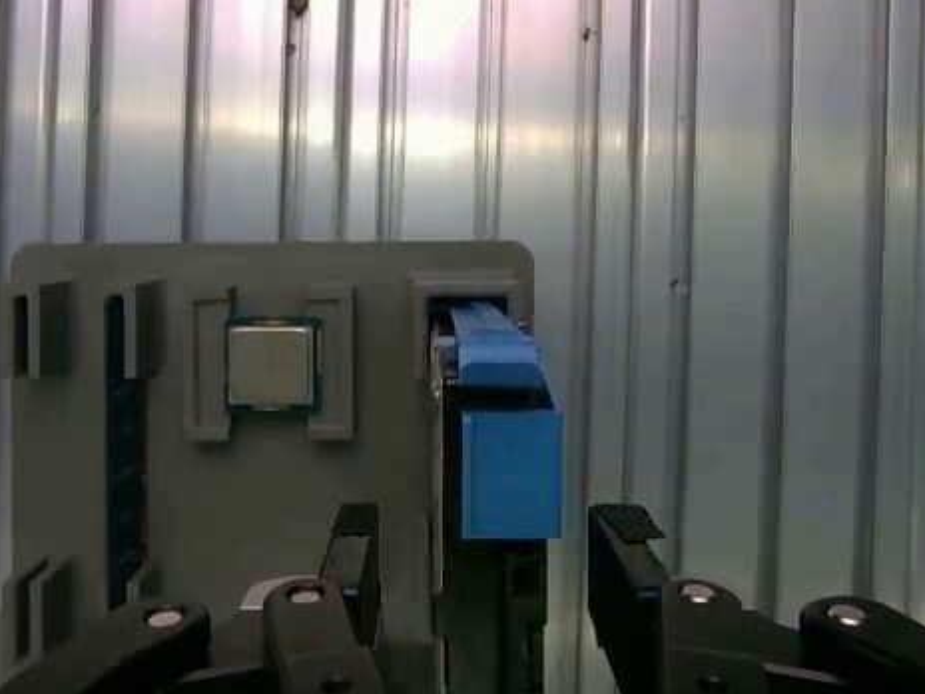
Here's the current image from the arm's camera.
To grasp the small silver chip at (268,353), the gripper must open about 33 millimetres.
